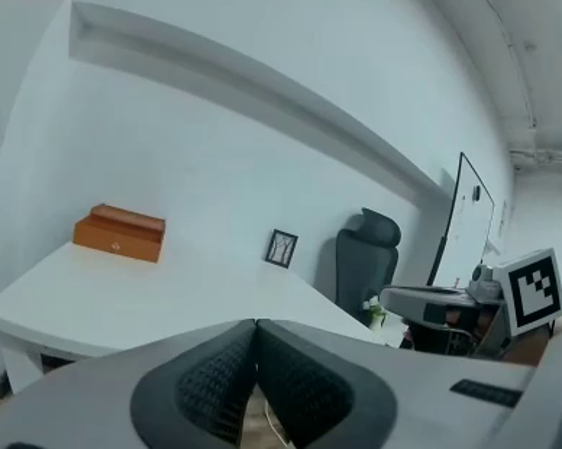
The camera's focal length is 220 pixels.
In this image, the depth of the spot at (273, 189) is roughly 40.1 inches.
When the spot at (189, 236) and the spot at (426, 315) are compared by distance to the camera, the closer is the spot at (426, 315).
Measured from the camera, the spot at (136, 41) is 23.9 inches away.
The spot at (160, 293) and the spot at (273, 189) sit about 27.8 inches from each other.
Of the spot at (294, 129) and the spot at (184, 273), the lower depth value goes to the spot at (184, 273).
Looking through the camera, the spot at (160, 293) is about 17.0 inches away.
